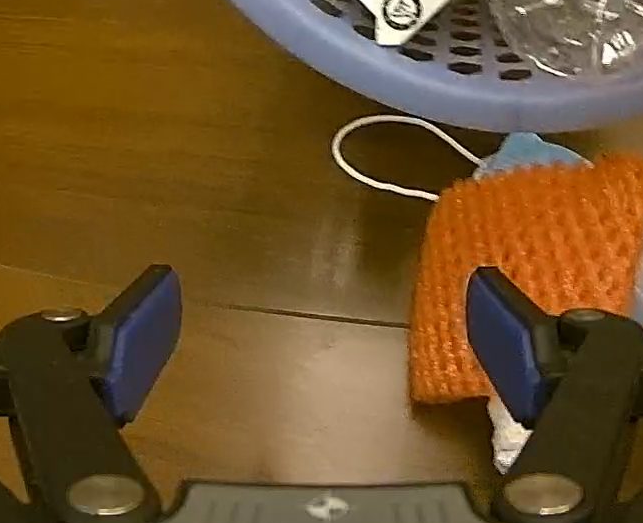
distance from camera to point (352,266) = 0.301 m
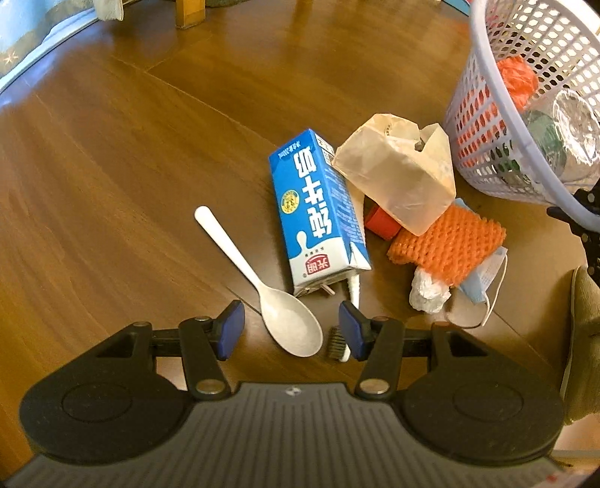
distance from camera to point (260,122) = 0.287 m
